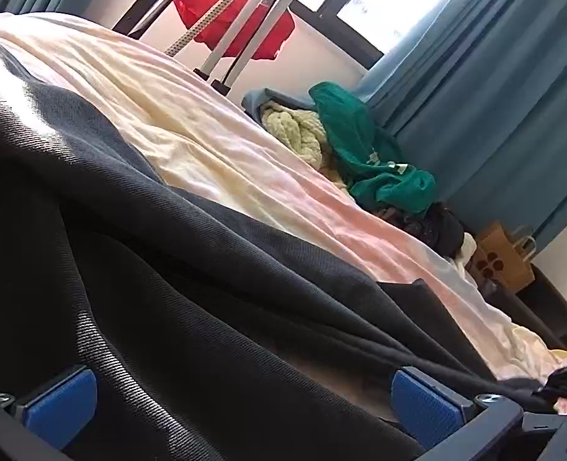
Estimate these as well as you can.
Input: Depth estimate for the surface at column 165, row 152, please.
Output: about 0.45 m
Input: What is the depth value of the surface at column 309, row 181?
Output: about 0.65 m
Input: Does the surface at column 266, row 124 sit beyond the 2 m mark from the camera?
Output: no
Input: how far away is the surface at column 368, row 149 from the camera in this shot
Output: about 1.69 m
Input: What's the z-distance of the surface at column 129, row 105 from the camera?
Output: about 0.47 m
